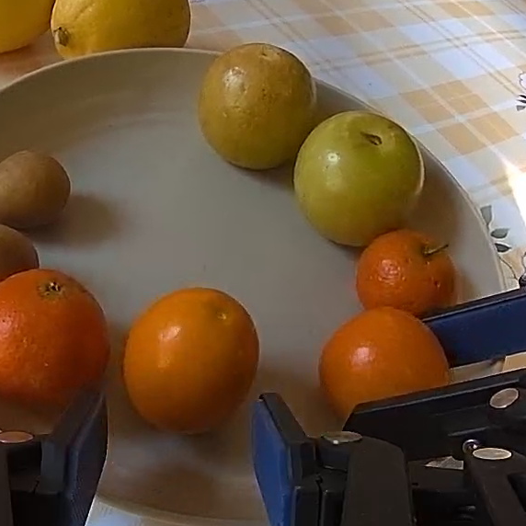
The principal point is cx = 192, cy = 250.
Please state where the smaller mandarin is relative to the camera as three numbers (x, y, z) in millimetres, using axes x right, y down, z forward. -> [73, 9, 210]
